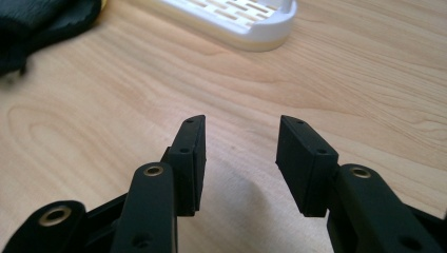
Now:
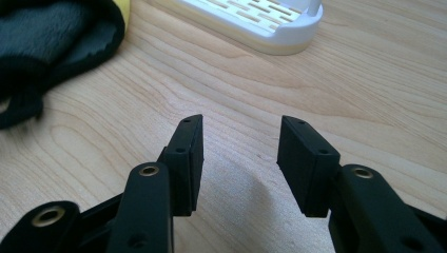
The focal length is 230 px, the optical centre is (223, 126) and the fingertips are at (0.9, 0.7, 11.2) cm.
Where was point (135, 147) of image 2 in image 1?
[113, 144]
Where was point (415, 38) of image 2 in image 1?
[388, 33]
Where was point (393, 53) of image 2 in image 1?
[366, 47]
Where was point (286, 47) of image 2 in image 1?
[262, 44]
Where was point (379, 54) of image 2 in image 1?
[352, 48]
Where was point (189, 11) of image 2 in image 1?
[169, 10]
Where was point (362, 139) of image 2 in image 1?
[332, 130]
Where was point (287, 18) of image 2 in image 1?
[263, 15]
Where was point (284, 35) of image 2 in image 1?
[260, 32]
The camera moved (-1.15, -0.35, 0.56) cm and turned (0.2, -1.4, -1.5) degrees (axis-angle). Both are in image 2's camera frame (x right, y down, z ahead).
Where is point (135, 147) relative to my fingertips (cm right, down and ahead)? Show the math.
Same point in image 1: (113, 144)
Lens distortion: small
With the camera's turn undone = (113, 144) rotated by (-0.2, 1.4, 1.5) degrees = (119, 142)
Parallax in x = 119 - 135 = -16 px
Pixels from centre = 119 - 223 = -104 px
Depth = (focal length × move right - pixels from centre × move ahead) / parallax = (230 × (-1.15) - (-104) × 0.56) / (-16) = (-264.5 - (-58.24)) / (-16) = -206.26 / (-16) = 12.9 cm
Right of the camera = (x - centre x) × depth / focal length = (135 - 223) × 12.9 / 230 = -4.9 cm
Down from the camera = (y - centre y) × depth / focal length = (147 - 126) × 12.9 / 230 = 1.2 cm
Offset = (right, down, depth) - fingertips = (-4.9, 1.2, 12.9) - (0.9, 0.7, 11.2) = (-5.8, 0.5, 1.7) cm
Between the fingers? no
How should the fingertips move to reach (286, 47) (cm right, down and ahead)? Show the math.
Same point in image 1: (262, 44)
Lens distortion: small
With the camera's turn undone = (262, 44) rotated by (-0.2, 1.4, 1.5) degrees = (270, 46)
Parallax in x = 270 - 286 = -16 px
Pixels from centre = 270 - 223 = 47 px
Depth = (focal length × move right - pixels from centre × move ahead) / parallax = (230 × (-1.15) - 47 × 0.56) / (-16) = (-264.5 - 26.32) / (-16) = -290.82 / (-16) = 18.2 cm
Right of the camera = (x - centre x) × depth / focal length = (286 - 223) × 18.2 / 230 = 5.0 cm
Down from the camera = (y - centre y) × depth / focal length = (47 - 126) × 18.2 / 230 = -6.3 cm
Offset = (right, down, depth) - fingertips = (5.0, -6.3, 18.2) - (0.9, 0.7, 11.2) = (4.1, -7.0, 7.0) cm
Between the fingers? no
